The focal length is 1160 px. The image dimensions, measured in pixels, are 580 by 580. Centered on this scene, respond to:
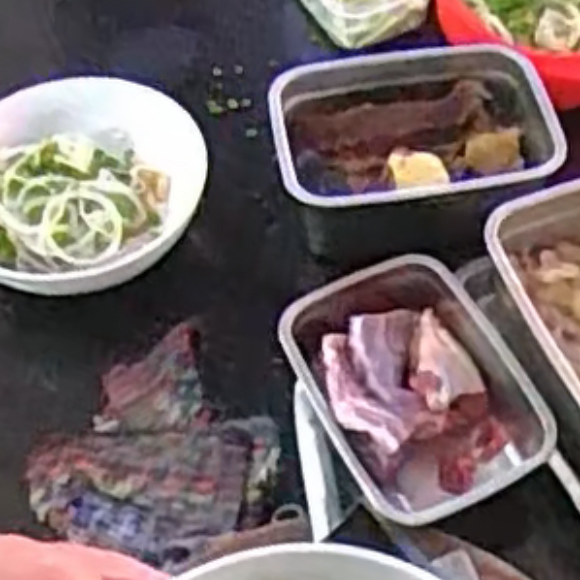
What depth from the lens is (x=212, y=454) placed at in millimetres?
783

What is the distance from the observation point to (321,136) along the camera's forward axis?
35.40 inches

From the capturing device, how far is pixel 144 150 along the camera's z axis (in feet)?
2.922

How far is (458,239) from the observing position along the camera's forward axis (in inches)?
33.87

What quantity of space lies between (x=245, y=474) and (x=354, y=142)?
0.274 m

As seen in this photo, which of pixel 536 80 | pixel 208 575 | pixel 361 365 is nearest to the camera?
pixel 208 575

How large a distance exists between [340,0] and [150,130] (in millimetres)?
239

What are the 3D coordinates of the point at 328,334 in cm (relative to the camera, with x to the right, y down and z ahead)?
(2.7, 3.0, 80.4)

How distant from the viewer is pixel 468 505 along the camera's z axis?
2.418 feet

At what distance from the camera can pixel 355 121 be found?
897mm

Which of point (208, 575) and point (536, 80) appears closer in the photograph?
point (208, 575)

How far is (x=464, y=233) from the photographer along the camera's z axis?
855mm

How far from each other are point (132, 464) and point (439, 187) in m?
0.281

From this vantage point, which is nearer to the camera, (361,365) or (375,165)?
(361,365)

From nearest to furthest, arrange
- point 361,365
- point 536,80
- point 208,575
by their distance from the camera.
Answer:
point 208,575, point 361,365, point 536,80

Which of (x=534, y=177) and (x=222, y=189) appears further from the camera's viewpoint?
(x=222, y=189)

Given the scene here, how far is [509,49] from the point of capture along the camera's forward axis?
89.3 cm

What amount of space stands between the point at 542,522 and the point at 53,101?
0.470 meters

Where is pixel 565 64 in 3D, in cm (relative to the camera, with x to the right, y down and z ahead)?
(21.7, -17.6, 88.9)

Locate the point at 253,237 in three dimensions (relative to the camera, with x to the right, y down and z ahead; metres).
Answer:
(-0.029, -0.042, 0.924)

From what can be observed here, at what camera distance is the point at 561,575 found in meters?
0.751

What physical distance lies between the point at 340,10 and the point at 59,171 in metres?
0.304

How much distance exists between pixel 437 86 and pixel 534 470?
32.3 cm
